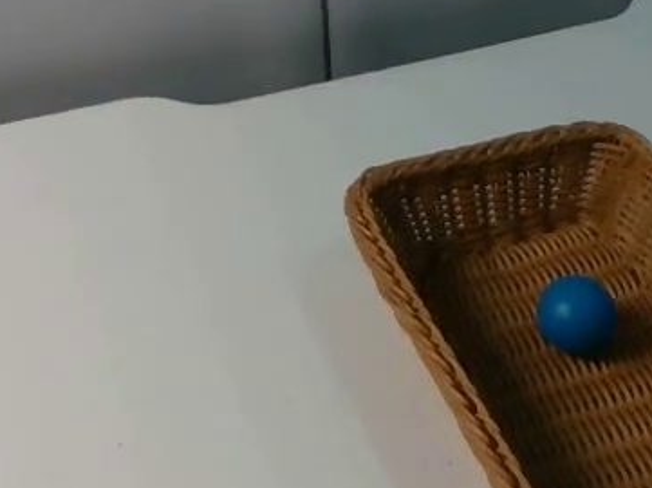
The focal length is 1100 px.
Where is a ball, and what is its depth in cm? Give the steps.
Pixel: (575, 306)
Edge pixels: (577, 275), (577, 355)
Apparent size = 355 - 275 = 80 px
True size ~ 4.3 cm
Depth = focal length * true size / apparent size = 1100 * 4.3 / 80 = 59.1 cm
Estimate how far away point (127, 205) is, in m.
0.703
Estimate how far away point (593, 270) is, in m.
0.665
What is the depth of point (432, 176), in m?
0.638
